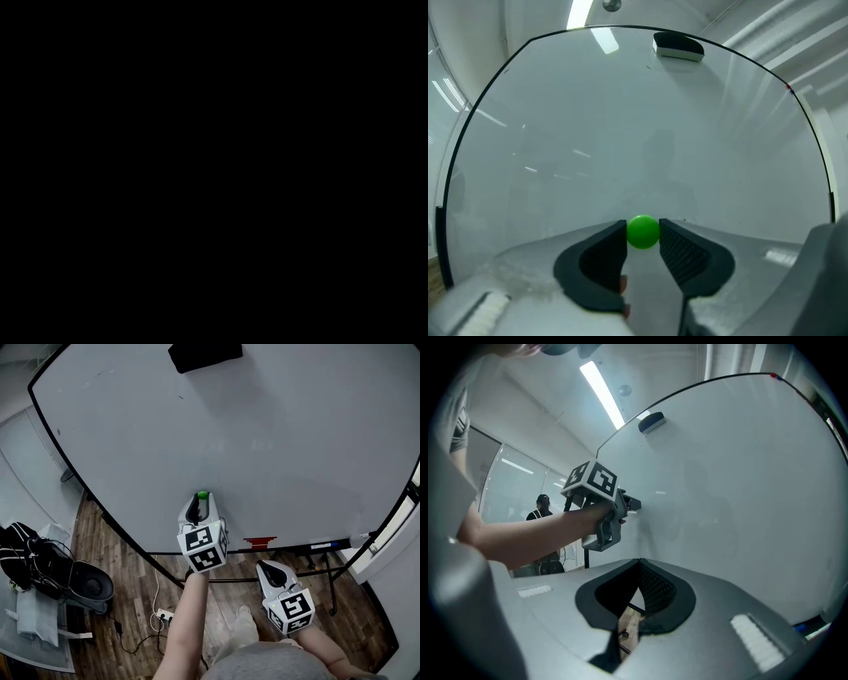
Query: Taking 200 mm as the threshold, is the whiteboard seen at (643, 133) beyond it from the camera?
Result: no
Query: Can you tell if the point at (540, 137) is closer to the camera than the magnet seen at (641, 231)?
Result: no
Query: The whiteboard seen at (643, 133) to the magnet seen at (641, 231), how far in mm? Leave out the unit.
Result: 110
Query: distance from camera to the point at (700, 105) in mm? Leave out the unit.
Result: 174
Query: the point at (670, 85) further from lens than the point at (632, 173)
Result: yes
